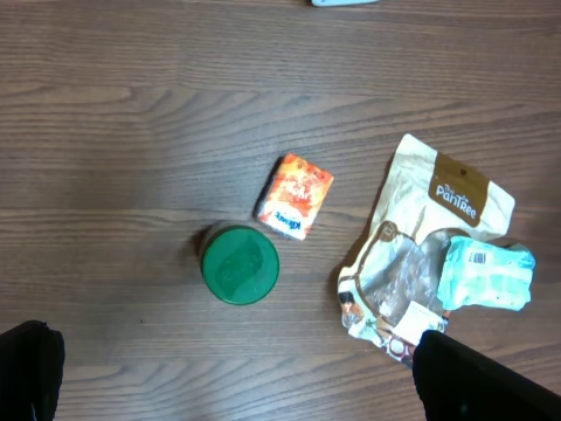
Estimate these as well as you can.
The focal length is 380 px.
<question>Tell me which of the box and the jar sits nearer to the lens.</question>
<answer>The jar</answer>
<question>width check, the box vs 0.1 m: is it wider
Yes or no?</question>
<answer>No</answer>
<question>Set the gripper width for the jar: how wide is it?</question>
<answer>0.066 m</answer>
